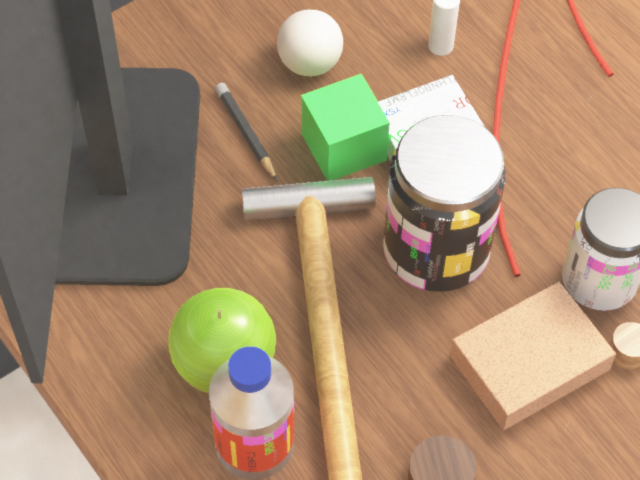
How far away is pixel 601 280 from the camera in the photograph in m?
1.183

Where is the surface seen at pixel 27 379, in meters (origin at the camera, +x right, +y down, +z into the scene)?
(-0.407, 0.194, 2.097)

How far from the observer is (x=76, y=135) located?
4.268 feet

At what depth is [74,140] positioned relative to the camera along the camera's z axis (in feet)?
4.259

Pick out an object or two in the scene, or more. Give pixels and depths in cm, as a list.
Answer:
- box (531,355): 117.3 cm
- bottle (252,414): 106.4 cm

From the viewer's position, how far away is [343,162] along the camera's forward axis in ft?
4.182

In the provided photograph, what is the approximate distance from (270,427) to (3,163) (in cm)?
29.7

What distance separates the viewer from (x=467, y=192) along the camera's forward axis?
1.126 metres

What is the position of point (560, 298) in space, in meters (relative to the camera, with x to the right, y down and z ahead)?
(0.192, 0.047, 1.199)

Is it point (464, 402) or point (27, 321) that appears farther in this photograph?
point (464, 402)

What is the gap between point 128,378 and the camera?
3.909ft

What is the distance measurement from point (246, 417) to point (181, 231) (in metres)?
0.237

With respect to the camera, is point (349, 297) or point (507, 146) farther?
point (507, 146)

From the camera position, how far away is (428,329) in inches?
47.91

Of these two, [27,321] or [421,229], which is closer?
[27,321]

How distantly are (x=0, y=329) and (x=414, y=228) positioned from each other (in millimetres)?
345

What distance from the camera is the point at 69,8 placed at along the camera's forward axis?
1063mm

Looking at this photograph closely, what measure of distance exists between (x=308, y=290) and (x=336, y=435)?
0.429ft
